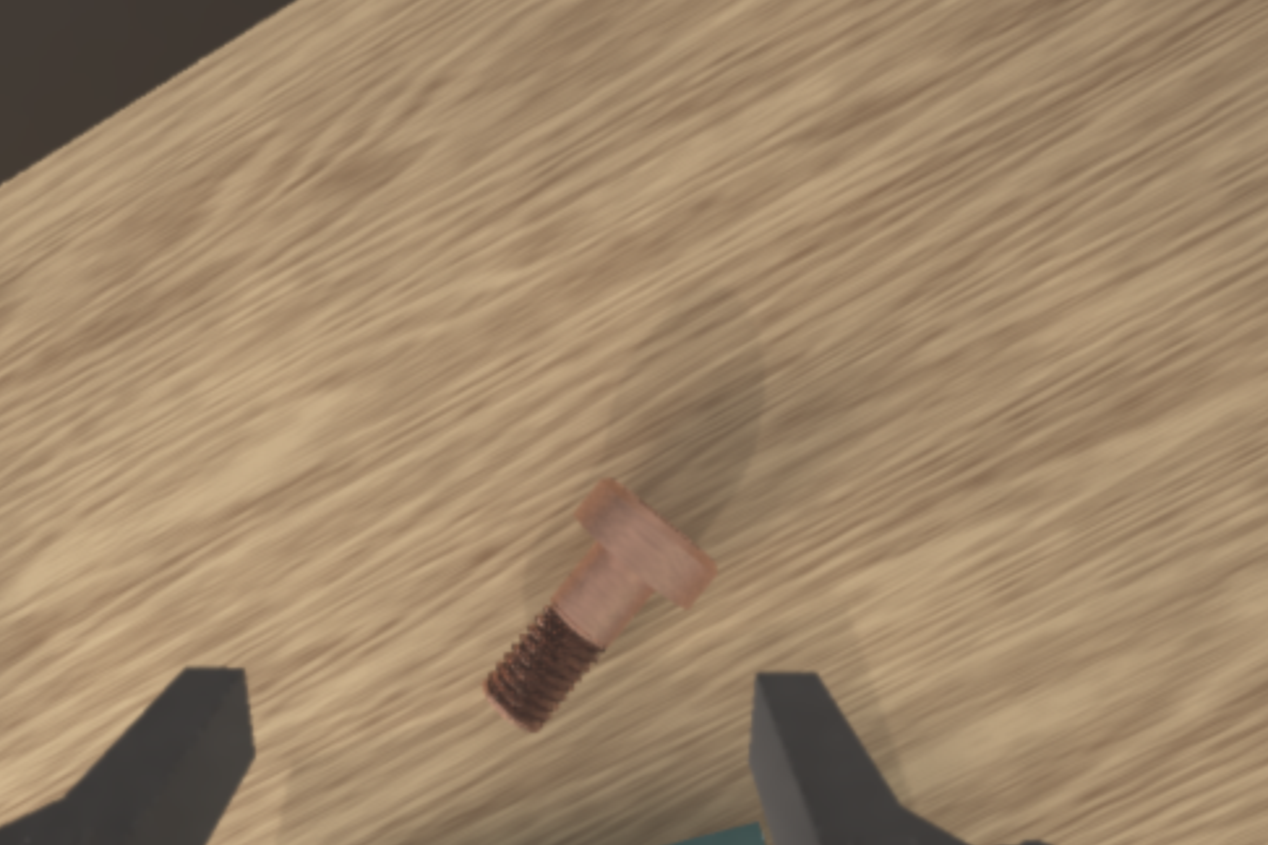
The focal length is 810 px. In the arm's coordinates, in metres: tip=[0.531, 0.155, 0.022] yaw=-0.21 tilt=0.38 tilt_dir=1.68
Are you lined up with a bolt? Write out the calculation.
Bolt: pixel (596, 601)
Going straight down, the gripper lands at: (569, 625)
Error right in the picture ≈ 0.007 m
Error up in the picture ≈ 0.006 m
Picture right, in the arm's axes = (cos(yaw), sin(yaw)) = (cos(-0.21), sin(-0.21)) = (0.978, -0.208)
Picture up, in the arm's axes = (-sin(yaw), cos(yaw)) = (0.208, 0.978)
Move = error right × picture right + error up × picture up = 0.007 × (0.978, -0.208) + 0.006 × (0.208, 0.978) = (0.008, 0.004) m
Goal = tip + move = (0.531, 0.155) + (0.008, 0.004) = (0.539, 0.159) m
Distance to move = √(0.008² + 0.004²) = 0.009 m
Lined up (within 0.02 m)? 0.009 < 0.02, so yes
